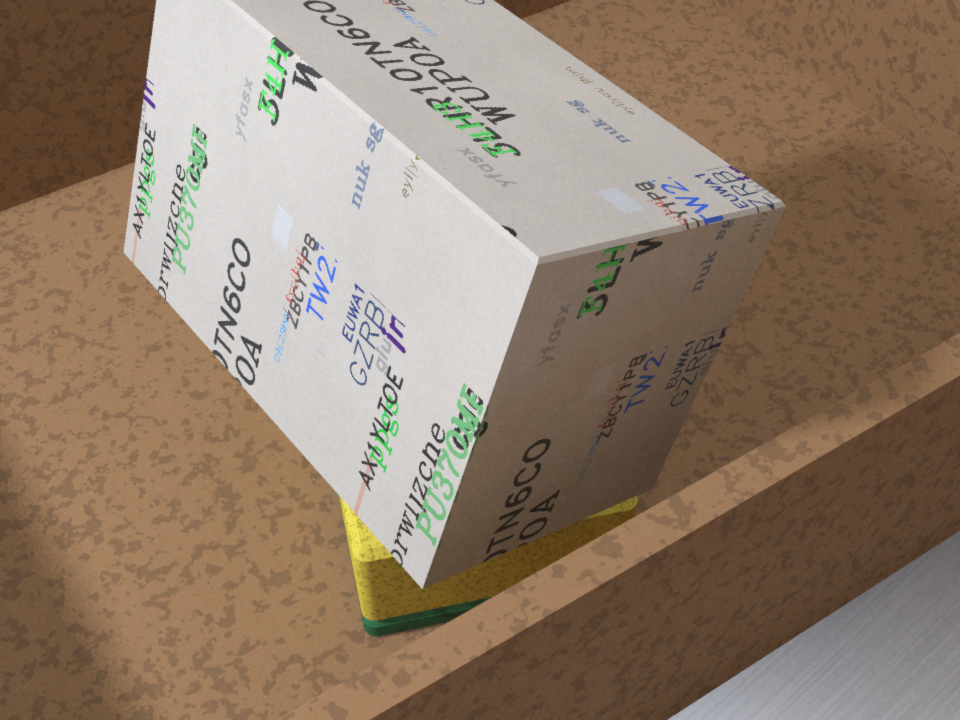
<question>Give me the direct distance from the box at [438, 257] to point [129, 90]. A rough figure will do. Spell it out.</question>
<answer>twenty-two centimetres</answer>
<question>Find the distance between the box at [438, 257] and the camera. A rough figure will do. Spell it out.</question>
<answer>twenty-two centimetres</answer>
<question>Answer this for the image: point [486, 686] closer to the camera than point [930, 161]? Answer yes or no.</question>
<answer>yes</answer>
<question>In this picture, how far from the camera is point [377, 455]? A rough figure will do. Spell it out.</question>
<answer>twenty-four centimetres</answer>
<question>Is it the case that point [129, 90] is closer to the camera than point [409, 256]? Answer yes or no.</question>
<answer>no</answer>
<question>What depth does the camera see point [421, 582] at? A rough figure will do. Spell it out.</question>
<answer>twenty-four centimetres</answer>
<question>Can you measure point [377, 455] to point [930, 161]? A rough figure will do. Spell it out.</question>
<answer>twenty-five centimetres</answer>
